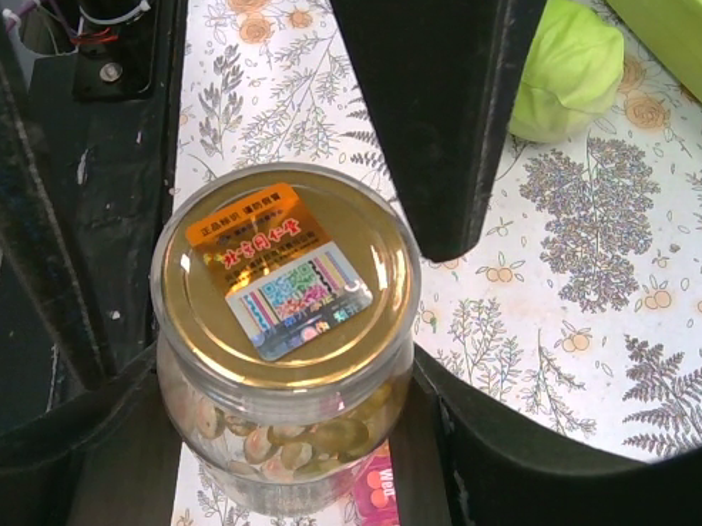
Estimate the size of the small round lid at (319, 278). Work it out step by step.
Real span: about 3.9 cm
Edges: (153, 285), (418, 275)
Span in pixels = sqrt((418 - 153)^2 + (285 - 275)^2) = 265 px
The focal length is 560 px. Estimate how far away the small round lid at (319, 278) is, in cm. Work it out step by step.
Distance = focal length * real span / span in pixels = 560 * 3.9 / 265 = 8.2 cm
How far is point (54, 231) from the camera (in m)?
0.070
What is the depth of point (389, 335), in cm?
7.7
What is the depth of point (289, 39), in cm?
46.5
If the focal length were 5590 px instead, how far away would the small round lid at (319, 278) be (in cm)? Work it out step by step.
Distance = focal length * real span / span in pixels = 5590 * 3.9 / 265 = 82.3 cm
